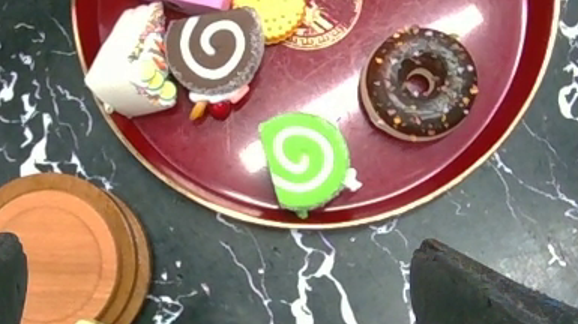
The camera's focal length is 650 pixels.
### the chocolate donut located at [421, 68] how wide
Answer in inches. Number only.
2.6

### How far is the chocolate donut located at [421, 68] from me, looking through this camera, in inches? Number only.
15.4

